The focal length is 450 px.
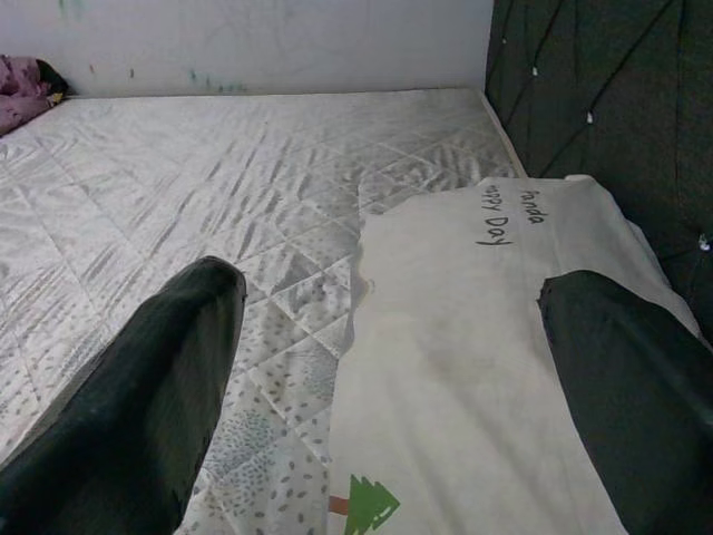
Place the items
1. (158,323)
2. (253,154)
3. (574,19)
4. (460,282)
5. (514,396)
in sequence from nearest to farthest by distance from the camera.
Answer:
(158,323), (514,396), (460,282), (574,19), (253,154)

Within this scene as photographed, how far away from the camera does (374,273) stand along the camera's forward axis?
0.508m

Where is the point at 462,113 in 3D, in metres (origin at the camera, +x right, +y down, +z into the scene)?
(0.272, -0.375, 1.133)

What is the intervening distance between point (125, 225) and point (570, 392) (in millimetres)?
860

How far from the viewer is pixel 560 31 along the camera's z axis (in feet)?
2.336

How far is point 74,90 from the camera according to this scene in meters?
1.431

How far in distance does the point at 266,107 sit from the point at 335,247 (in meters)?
0.689

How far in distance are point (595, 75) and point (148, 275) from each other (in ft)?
2.281

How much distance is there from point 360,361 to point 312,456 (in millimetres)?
131

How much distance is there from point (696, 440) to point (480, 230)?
0.411 m

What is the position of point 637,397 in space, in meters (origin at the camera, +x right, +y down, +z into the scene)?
(0.045, 0.021, 0.071)

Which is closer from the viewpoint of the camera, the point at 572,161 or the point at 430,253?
the point at 430,253

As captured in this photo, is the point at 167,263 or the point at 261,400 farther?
the point at 167,263

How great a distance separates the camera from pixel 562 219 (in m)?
0.460

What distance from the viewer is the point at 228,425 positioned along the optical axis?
491mm

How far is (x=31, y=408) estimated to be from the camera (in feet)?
1.711

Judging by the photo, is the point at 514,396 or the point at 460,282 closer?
the point at 514,396

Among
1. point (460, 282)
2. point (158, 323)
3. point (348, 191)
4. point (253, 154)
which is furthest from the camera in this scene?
point (253, 154)

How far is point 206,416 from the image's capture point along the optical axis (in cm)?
8.1

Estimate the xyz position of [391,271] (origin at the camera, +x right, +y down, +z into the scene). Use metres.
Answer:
(0.040, 0.008, 0.480)

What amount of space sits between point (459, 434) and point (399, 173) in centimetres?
68.5

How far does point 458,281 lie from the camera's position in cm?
40.7

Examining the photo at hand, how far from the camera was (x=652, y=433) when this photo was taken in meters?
0.068
